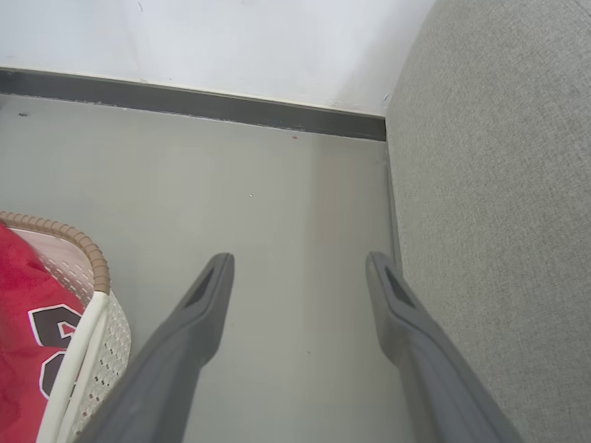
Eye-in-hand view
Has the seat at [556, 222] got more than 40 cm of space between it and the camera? No
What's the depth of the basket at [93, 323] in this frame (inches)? 8.7 in
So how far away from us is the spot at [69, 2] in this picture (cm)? 45.6 cm
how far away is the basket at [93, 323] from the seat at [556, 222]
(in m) 0.282 m
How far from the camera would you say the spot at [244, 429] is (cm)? 31.3 cm
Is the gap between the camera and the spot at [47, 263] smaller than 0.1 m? No
